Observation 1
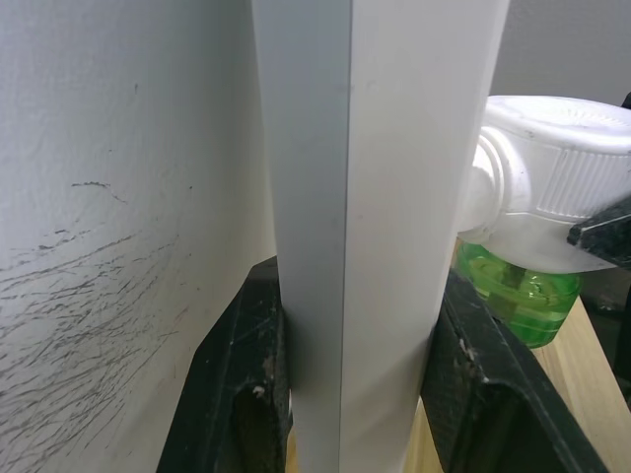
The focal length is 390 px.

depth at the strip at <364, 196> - 0.054 m
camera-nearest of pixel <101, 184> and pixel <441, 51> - pixel <441, 51>
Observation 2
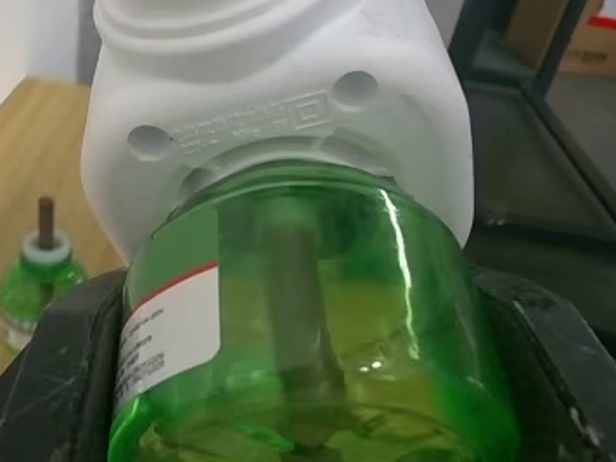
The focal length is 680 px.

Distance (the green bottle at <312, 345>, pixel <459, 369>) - 0.014 m
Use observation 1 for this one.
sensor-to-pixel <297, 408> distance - 0.081 m
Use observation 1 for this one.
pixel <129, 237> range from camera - 0.087 m
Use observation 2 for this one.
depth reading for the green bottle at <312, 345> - 0.062 m
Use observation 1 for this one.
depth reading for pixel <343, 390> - 0.072 m
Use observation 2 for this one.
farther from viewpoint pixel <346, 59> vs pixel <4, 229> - pixel <4, 229>
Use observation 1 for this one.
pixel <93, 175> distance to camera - 0.074 m
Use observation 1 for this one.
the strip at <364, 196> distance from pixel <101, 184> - 0.054 m
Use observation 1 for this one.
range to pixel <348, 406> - 0.076 m
